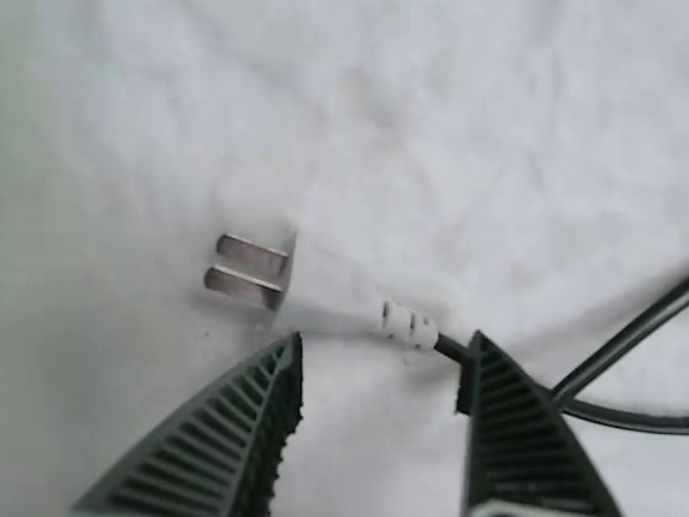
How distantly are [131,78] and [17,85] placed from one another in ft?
0.091

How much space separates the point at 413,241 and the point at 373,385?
0.129 feet

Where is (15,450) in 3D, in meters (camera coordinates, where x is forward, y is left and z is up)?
(0.154, 0.094, -0.055)

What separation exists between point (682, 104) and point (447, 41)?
5.0 centimetres

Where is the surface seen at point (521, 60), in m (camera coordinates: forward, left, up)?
(0.114, -0.037, 0.041)

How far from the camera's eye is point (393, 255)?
12.8cm

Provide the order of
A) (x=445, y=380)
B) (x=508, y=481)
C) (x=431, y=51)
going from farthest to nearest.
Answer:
(x=445, y=380) > (x=431, y=51) > (x=508, y=481)

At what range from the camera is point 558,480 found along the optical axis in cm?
8.4

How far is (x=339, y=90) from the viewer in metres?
0.118

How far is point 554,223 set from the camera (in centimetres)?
12.3

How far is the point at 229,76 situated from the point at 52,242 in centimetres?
6.1

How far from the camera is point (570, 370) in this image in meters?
0.134

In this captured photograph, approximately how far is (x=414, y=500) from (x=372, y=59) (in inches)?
4.47

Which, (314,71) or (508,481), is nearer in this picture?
(508,481)

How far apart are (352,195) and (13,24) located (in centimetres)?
8.5

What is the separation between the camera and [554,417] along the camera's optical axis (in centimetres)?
9.7

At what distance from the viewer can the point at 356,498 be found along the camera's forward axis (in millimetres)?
150

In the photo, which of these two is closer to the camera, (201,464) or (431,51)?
(201,464)

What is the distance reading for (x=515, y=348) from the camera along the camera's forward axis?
5.24 inches

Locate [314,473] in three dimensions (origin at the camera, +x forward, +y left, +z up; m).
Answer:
(0.148, 0.008, -0.058)

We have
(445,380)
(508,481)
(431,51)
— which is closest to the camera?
(508,481)

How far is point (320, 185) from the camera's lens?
125mm

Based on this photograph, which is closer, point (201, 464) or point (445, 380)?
point (201, 464)
